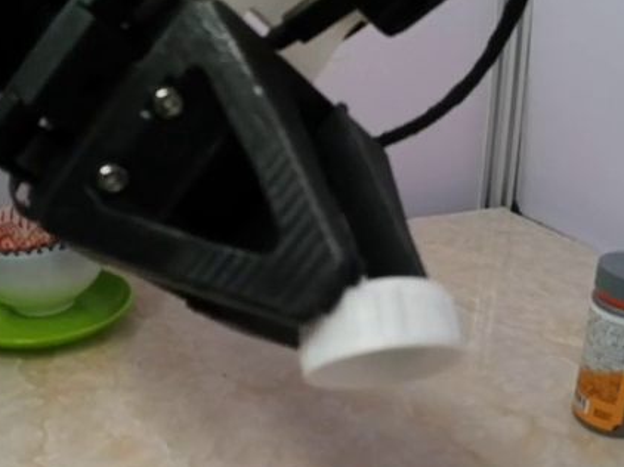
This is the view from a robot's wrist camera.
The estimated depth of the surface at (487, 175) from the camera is 0.972 m.
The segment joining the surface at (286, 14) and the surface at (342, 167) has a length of 0.048 m.
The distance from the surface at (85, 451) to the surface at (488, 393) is 0.269 m.
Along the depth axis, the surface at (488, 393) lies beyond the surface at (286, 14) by 0.301 m.
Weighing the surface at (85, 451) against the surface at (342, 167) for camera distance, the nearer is the surface at (342, 167).
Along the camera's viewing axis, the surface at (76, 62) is 0.168 m out.
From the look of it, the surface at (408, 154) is 0.915 m from the camera.
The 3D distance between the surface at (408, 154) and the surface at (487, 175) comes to 0.126 m.
